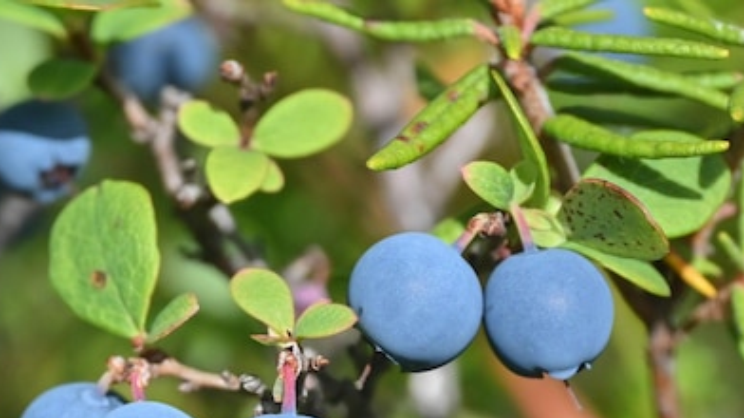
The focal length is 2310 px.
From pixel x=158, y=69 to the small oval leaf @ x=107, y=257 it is 43mm.
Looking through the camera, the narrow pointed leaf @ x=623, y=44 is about 140mm away.
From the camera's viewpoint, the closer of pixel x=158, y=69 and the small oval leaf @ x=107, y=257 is the small oval leaf @ x=107, y=257.
